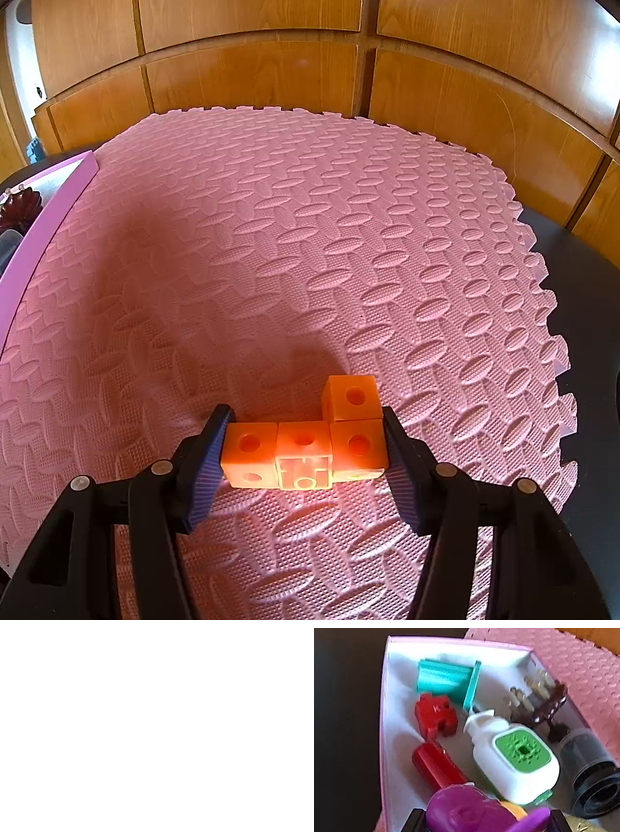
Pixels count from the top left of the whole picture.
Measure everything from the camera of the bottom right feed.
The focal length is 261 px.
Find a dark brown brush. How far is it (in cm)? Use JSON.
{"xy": [546, 705], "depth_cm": 21.3}
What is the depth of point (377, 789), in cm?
20.4
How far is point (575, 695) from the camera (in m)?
0.336
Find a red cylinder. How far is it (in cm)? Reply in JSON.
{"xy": [437, 766], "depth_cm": 17.6}
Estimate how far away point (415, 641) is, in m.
0.271
